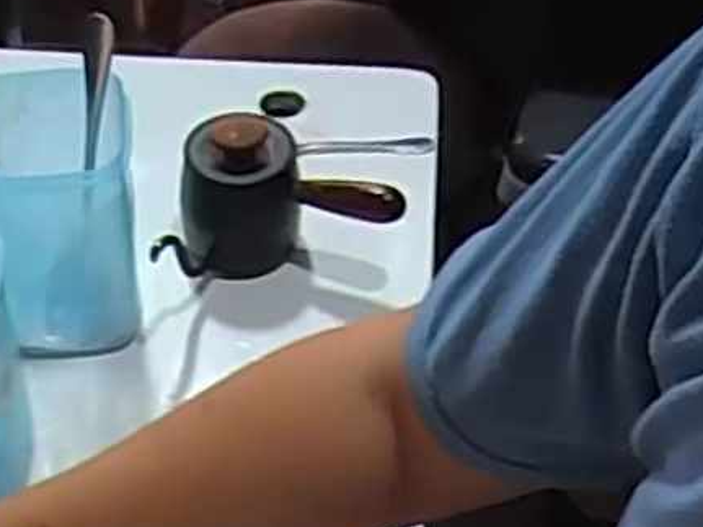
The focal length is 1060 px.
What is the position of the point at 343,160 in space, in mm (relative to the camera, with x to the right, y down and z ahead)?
(-8, -75, 797)

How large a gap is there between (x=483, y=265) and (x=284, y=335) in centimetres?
31.3

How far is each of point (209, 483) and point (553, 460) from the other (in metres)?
0.153

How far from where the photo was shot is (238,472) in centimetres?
45.9

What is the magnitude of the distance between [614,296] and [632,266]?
1.4cm

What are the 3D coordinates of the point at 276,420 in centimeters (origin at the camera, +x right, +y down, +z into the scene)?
(-3.2, 6.8, 45.6)

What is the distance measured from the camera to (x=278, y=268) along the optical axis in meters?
0.706

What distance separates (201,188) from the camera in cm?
65.4

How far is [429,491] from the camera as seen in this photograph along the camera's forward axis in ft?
1.497

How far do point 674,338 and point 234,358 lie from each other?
1.414ft

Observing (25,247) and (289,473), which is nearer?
(289,473)

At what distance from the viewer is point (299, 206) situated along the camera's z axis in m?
0.697

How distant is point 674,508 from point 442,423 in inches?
5.46

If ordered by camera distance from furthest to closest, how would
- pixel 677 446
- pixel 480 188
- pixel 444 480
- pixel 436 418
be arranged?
pixel 480 188
pixel 444 480
pixel 436 418
pixel 677 446

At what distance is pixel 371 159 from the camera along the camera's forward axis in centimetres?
79.7

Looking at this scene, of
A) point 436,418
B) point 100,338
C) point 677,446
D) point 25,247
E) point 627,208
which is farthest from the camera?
point 100,338

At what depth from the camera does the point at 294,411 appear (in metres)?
0.456

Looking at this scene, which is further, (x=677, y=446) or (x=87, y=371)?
(x=87, y=371)

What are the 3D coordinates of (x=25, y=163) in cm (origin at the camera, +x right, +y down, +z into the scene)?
(-20.3, -6.3, 64.8)

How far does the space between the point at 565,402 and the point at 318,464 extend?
138 mm

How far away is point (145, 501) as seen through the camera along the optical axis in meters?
0.456

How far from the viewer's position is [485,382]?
0.373 m
